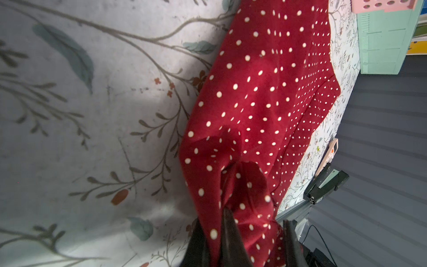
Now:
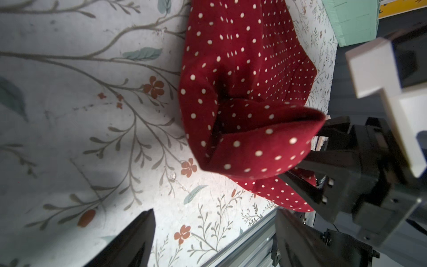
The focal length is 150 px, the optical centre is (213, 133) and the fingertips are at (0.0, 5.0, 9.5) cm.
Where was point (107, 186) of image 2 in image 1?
[143, 170]
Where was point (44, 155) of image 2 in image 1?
[98, 130]
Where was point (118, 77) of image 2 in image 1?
[174, 66]
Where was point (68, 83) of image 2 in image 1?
[133, 63]
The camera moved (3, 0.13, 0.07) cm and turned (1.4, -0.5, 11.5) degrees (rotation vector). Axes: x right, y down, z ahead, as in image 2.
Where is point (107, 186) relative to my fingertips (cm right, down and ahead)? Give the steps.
In image 1: (143, 170)
Lens distortion: small
Corrected for the turn = (143, 170) rotated by (-1.4, 0.5, -11.5) degrees = (153, 187)
Parallax in x = 153 − 107 = 46 px
Pixels from centre = 153 − 213 = -60 px
Depth = (focal length × move right − pixels from centre × move ahead) / parallax = (150 × 3 − (-60) × 0.07) / 46 = (450 − (-4.2)) / 46 = 454.2 / 46 = 9.9 cm
Right of the camera ≈ -7.0 cm
Down from the camera ≈ 3.3 cm
Offset = (right, down, depth) − fingertips = (-7.0, 3.3, 9.9) − (0.0, 5.0, 9.5) = (-7.0, -1.7, 0.4) cm
If I closed now, would that point be between the fingertips? no
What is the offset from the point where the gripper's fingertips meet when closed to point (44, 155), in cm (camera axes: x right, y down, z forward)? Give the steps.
In image 1: (98, 130)
Lens distortion: small
Corrected for the turn = (98, 130) rotated by (-1.4, 0.5, -11.5) degrees = (102, 156)
Parallax in x = 102 − 44 = 58 px
Pixels from centre = 102 − 213 = -111 px
Depth = (focal length × move right − pixels from centre × move ahead) / parallax = (150 × 3 − (-111) × 0.07) / 58 = (450 − (-7.77)) / 58 = 457.77 / 58 = 7.9 cm
Right of the camera = (x − centre x) × depth / focal length = (44 − 213) × 7.9 / 150 = -8.9 cm
Down from the camera = (y − centre y) × depth / focal length = (155 − 133) × 7.9 / 150 = 1.2 cm
Offset = (right, down, depth) − fingertips = (-8.9, 1.2, 7.9) − (0.0, 5.0, 9.5) = (-8.9, -3.8, -1.6) cm
If I closed now, would that point be between the fingertips? no
